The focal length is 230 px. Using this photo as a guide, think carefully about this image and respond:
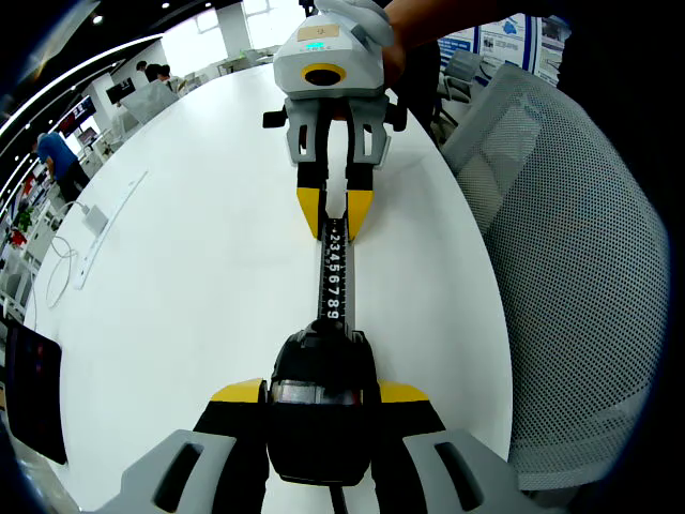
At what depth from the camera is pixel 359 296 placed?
0.599 ft

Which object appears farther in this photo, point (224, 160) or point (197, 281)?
point (224, 160)

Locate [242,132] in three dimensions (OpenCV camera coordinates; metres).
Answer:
(-0.172, -0.273, 0.365)

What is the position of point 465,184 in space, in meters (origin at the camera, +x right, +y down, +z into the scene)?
(0.193, -0.124, 0.268)

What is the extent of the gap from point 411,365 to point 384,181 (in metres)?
0.202

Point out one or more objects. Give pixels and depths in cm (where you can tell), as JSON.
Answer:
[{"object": "grey mesh chair", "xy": [578, 268]}, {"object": "black tape measure case", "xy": [322, 401], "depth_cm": 7.4}]

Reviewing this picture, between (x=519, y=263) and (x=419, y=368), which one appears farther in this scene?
(x=519, y=263)

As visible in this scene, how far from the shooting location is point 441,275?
18.5cm

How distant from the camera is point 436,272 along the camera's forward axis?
0.187 m

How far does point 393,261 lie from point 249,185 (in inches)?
7.91

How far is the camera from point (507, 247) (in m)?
0.195

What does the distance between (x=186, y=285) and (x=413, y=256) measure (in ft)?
0.732

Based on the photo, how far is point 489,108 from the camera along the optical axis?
191 millimetres

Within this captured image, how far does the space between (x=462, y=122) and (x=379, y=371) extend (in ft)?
1.162

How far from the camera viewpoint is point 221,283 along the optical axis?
198 mm

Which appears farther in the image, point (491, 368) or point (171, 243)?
point (171, 243)

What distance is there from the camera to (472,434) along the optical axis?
116 mm

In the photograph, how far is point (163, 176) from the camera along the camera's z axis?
1.076ft
